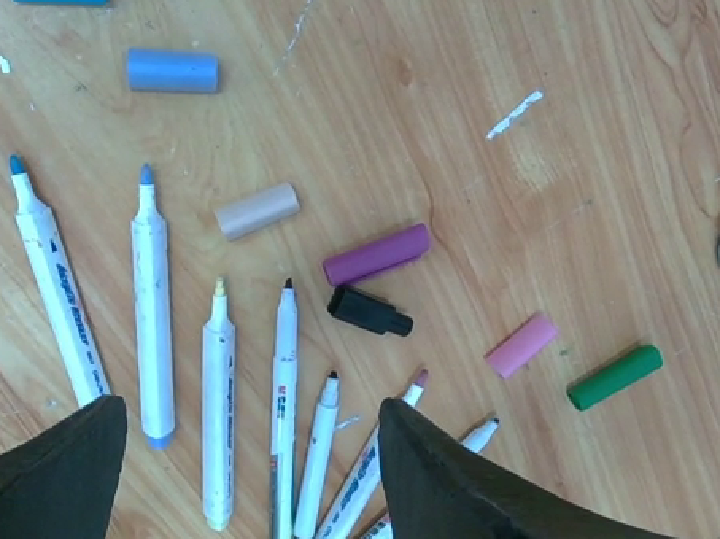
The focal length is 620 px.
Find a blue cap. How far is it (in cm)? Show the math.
Position in the image: (151, 69)
Opposite edges: (125, 68), (216, 73)
Size in pixels = √((216 − 125)² + (73 − 68)²) = 91 px
Physical size ≈ 3.0 cm
Distance = focal length × physical size / size in pixels = 620 × 3.0 / 91 = 20.4 cm
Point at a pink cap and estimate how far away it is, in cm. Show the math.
Position in the image: (523, 345)
Opposite edges: (495, 368), (551, 321)
Size in pixels = √((551 − 495)² + (368 − 321)²) = 73 px
Physical size ≈ 3.1 cm
Distance = focal length × physical size / size in pixels = 620 × 3.1 / 73 = 26.3 cm
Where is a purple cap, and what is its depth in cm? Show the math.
Position in the image: (347, 267)
Opposite edges: (326, 276), (428, 237)
Size in pixels = √((428 − 326)² + (276 − 237)²) = 109 px
Physical size ≈ 4.2 cm
Distance = focal length × physical size / size in pixels = 620 × 4.2 / 109 = 23.9 cm
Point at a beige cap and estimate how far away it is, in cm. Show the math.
Position in the image: (261, 210)
Opposite edges: (219, 226), (296, 195)
Size in pixels = √((296 − 219)² + (226 − 195)²) = 83 px
Physical size ≈ 3.0 cm
Distance = focal length × physical size / size in pixels = 620 × 3.0 / 83 = 22.4 cm
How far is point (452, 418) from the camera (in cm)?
28.1
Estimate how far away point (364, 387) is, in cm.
26.9
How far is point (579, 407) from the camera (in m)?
0.279
